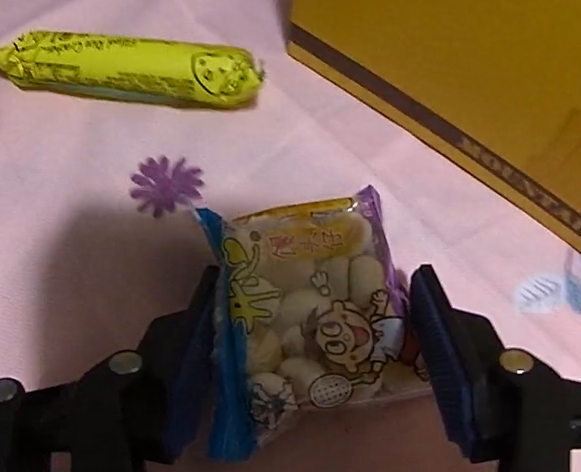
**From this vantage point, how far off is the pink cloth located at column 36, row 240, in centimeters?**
The camera sees the pink cloth located at column 36, row 240 at a depth of 13.5 centimeters.

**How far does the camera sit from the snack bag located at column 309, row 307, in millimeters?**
The distance between the lens and the snack bag located at column 309, row 307 is 116 millimeters.

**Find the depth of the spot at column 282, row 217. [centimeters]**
In this image, the depth of the spot at column 282, row 217 is roughly 12.7 centimeters.

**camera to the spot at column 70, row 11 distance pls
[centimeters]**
The spot at column 70, row 11 lies at roughly 19.6 centimeters from the camera.

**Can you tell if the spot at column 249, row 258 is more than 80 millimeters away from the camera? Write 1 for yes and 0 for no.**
1

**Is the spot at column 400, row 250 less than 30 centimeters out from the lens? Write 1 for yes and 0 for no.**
1

